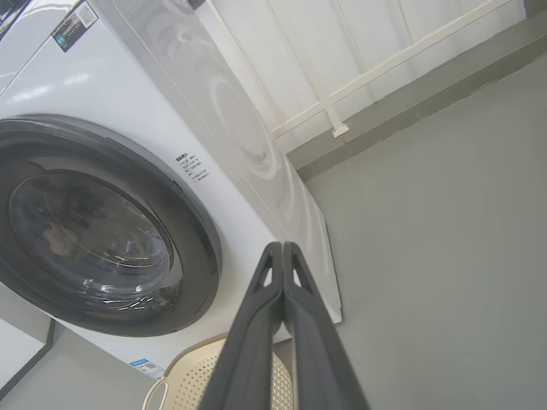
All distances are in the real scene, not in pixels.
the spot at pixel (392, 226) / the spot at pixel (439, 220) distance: 12 centimetres
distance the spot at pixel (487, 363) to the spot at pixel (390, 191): 58 centimetres
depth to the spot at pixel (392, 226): 78 centimetres
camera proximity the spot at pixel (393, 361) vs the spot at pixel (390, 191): the spot at pixel (393, 361)
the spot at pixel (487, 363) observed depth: 41 centimetres
